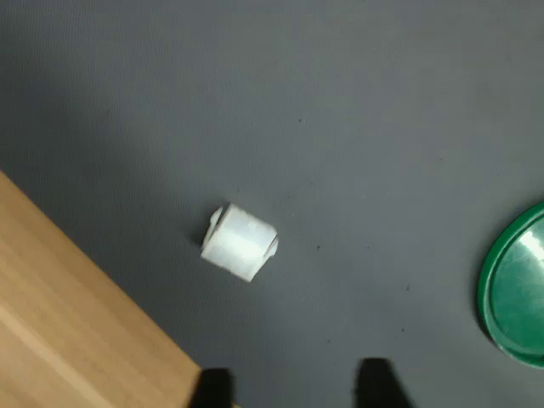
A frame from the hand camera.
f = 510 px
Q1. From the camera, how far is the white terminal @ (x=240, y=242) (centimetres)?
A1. 21.9 centimetres

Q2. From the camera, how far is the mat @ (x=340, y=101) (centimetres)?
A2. 21.8 centimetres

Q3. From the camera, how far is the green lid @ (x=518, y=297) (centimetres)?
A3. 24.7 centimetres

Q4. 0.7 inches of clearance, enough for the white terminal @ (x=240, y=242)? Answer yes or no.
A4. no

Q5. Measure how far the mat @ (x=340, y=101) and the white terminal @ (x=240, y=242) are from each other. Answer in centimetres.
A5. 7.3 centimetres

